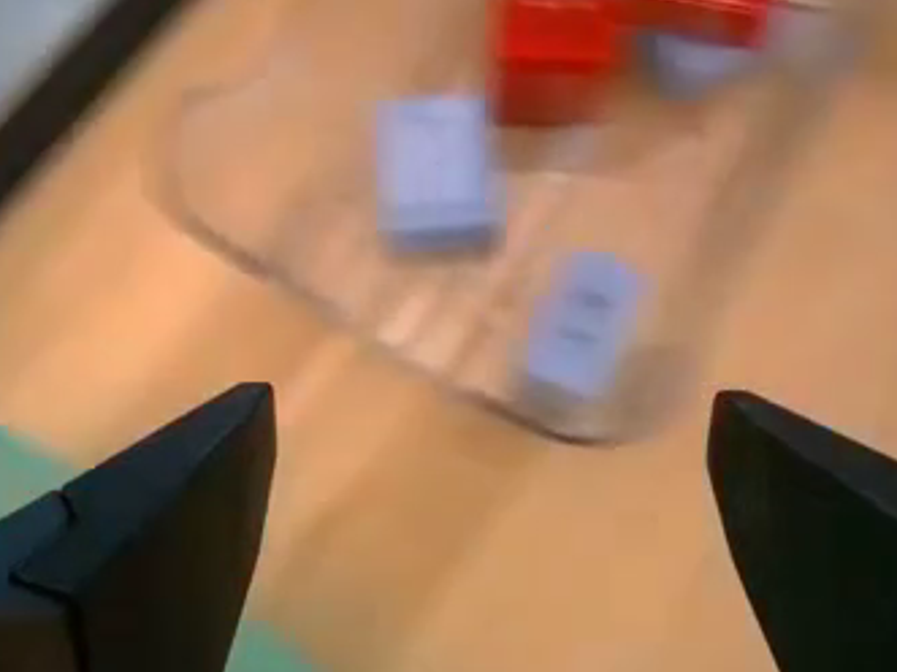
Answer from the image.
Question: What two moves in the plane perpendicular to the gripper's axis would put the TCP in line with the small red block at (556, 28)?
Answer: 4.3 cm right and 3.0 cm up

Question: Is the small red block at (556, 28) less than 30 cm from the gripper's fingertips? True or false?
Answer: true

